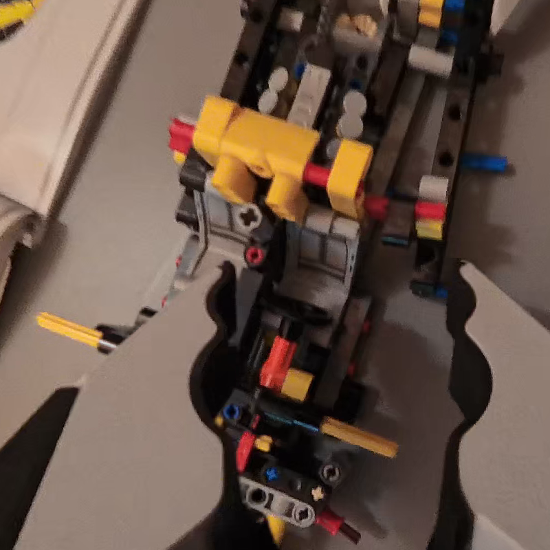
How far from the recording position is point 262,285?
0.174 meters

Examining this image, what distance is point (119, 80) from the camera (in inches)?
9.60

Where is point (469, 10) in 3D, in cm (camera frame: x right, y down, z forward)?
(6.7, -8.8, 18.6)

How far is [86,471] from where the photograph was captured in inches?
3.10

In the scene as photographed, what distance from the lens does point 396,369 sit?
197 mm

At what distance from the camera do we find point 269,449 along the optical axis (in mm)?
173

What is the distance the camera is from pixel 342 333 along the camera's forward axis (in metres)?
0.188

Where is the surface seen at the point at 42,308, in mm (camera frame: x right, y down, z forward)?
(-91, 15, 237)

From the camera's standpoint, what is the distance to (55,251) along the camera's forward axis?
9.43 inches

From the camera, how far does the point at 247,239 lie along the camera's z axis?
0.177m

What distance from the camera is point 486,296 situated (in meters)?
0.110
